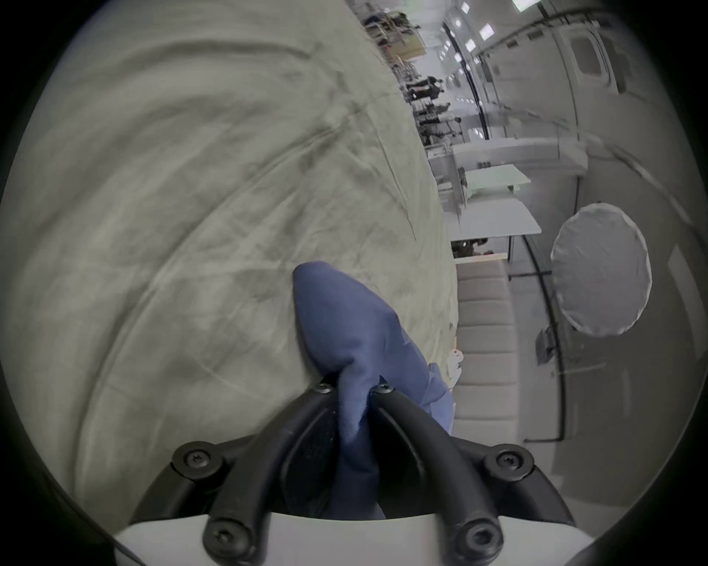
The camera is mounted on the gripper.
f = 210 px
> Which would the camera see as farther away: the surface at (453,215) or the surface at (503,441)?
A: the surface at (503,441)
B: the surface at (453,215)
B: the surface at (453,215)
> Which would the camera see as farther away: the surface at (493,288) or the surface at (427,139)?
A: the surface at (493,288)
B: the surface at (427,139)
B: the surface at (427,139)
> Which would the camera see as farther away: the surface at (475,124) or the surface at (481,269)?
A: the surface at (475,124)
B: the surface at (481,269)
A: the surface at (475,124)
> Tell me how far into the scene the surface at (514,419) sits, measured from the camera.
A: 62.3 cm
B: 103.6 cm
A: 62.3 cm
> The surface at (427,139) is how far from the surface at (514,419)?
A: 1408.2 cm
B: 795.4 cm
B: 795.4 cm
